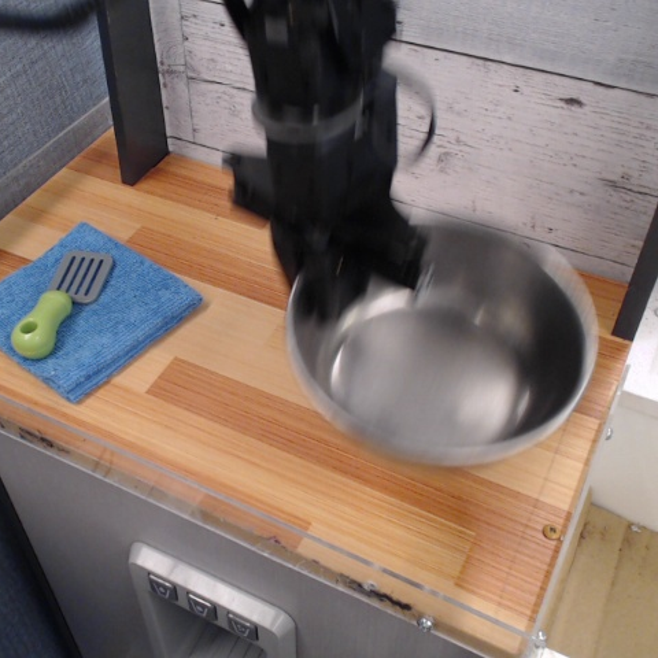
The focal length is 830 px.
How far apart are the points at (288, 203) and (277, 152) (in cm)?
2.4
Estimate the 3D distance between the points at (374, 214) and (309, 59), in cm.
7.0
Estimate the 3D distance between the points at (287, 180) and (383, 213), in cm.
3.9
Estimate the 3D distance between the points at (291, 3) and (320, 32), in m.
0.019
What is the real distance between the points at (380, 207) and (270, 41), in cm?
7.9
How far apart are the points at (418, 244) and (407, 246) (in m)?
0.004
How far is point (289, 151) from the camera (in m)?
0.308
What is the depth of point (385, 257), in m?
0.329
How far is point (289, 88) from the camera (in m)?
0.285
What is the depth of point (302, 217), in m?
0.326
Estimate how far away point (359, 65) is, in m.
0.280
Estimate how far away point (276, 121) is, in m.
0.292
